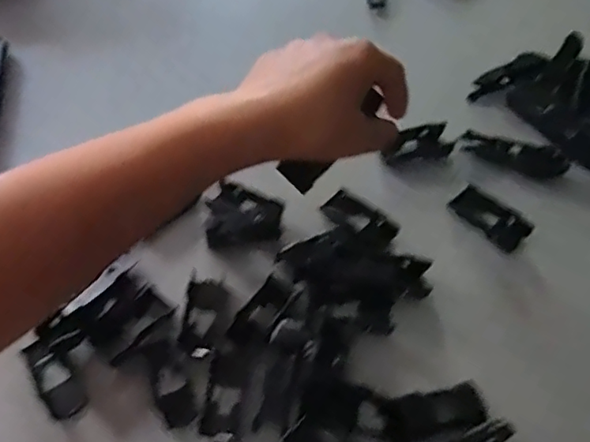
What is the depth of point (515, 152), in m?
0.41
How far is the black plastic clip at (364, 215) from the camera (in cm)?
38.9
